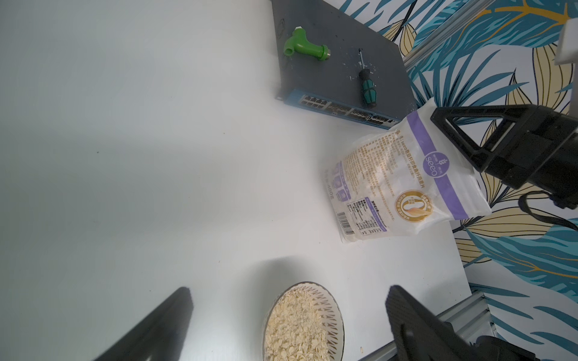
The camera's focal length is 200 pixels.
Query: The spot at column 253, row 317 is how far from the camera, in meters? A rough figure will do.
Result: Roughly 0.27 m.
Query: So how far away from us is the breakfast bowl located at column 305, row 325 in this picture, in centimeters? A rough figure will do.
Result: I'd estimate 26 cm.
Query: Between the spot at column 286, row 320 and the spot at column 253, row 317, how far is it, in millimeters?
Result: 50 mm
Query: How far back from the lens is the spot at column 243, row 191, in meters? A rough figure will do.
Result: Its depth is about 0.32 m.
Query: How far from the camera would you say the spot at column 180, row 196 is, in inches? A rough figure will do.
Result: Looks like 11 in.
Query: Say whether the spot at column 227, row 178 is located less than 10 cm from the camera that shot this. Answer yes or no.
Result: No
